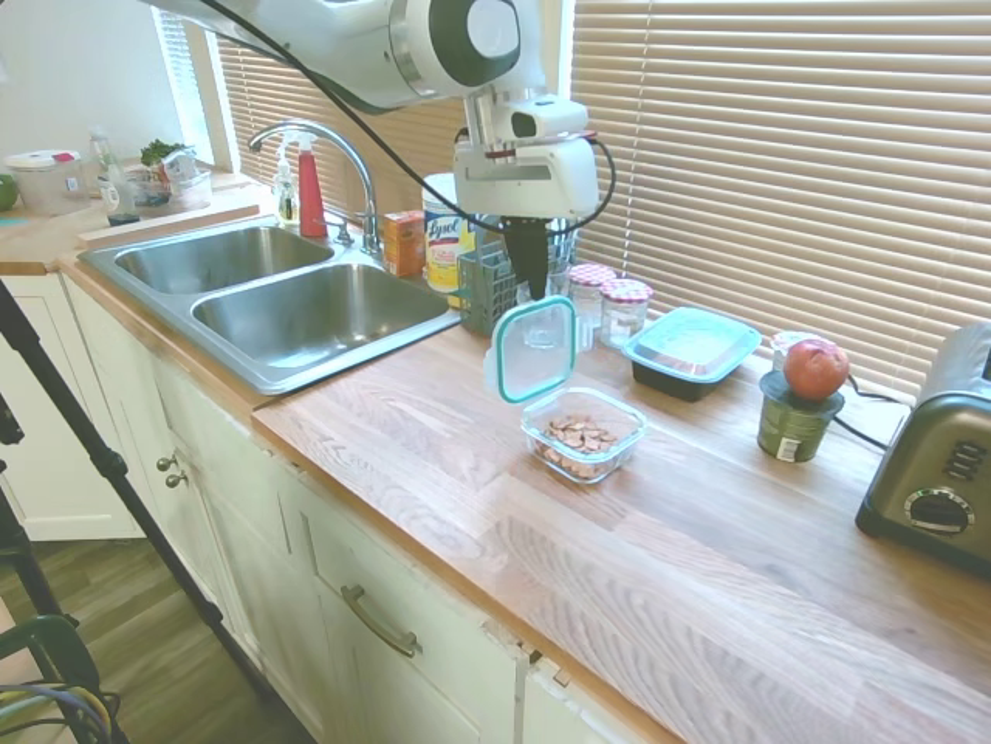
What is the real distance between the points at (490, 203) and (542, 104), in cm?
13.4
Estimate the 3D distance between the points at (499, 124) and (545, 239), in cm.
13.5
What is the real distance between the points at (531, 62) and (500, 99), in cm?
4.6
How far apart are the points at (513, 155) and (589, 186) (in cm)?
8.9
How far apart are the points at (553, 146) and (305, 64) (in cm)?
22.9
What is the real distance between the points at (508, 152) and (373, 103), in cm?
13.8
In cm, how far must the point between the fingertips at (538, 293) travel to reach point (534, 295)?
1.4
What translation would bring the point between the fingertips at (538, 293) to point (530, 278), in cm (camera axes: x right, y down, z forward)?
-1.0, -1.5, -1.9
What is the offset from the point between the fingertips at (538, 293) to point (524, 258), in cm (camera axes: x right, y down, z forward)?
-1.7, -3.7, -2.4
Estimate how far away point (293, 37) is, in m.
0.497
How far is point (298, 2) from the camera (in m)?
0.497
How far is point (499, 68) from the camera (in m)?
0.532
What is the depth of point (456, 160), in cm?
69.6
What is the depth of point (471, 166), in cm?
68.2
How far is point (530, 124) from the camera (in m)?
0.560
